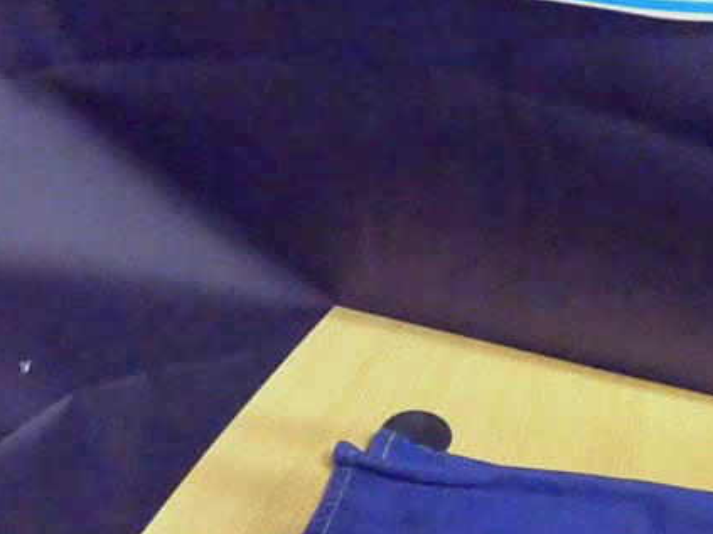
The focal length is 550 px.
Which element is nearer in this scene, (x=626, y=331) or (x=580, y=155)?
(x=580, y=155)

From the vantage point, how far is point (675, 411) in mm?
396

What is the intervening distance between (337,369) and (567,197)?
0.885 ft

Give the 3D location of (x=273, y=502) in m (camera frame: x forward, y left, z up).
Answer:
(0.344, 0.066, -0.181)

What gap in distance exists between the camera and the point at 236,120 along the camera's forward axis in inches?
14.48

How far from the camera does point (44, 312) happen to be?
0.442m

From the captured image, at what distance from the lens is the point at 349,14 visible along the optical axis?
26.4 cm

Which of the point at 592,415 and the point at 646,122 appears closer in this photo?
the point at 646,122

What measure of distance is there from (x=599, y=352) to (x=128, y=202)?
0.437m

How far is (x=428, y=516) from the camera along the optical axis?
31.4 cm

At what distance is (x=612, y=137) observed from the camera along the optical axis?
25.4 cm

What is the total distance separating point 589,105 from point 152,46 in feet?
0.943

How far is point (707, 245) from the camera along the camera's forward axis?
0.904 ft

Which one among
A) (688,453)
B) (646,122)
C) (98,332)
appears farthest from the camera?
(98,332)

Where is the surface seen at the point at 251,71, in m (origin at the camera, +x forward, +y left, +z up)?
(0.325, 0.073, 0.142)

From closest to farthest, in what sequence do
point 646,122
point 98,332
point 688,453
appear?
point 646,122, point 688,453, point 98,332

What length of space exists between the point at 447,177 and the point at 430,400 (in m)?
0.215

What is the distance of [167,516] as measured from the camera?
0.333 metres

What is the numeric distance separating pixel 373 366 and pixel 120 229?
268 mm

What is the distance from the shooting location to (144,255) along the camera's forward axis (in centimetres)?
46.6

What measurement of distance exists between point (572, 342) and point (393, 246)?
180 mm

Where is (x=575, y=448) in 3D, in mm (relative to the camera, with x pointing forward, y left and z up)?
(372, -168, -161)
